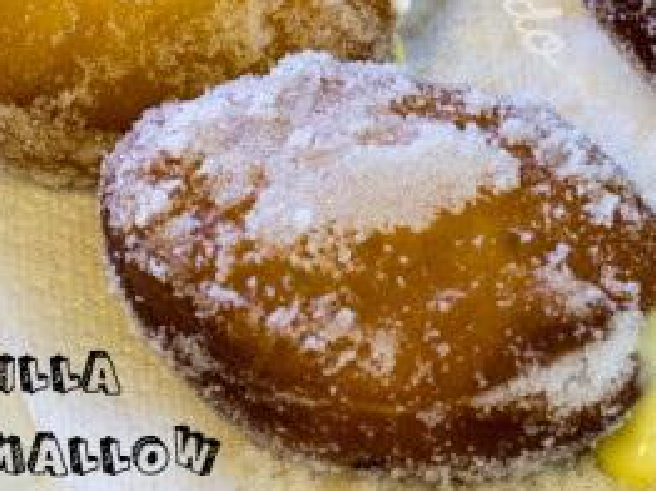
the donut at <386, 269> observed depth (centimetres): 37.6
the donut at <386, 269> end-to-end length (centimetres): 7.7
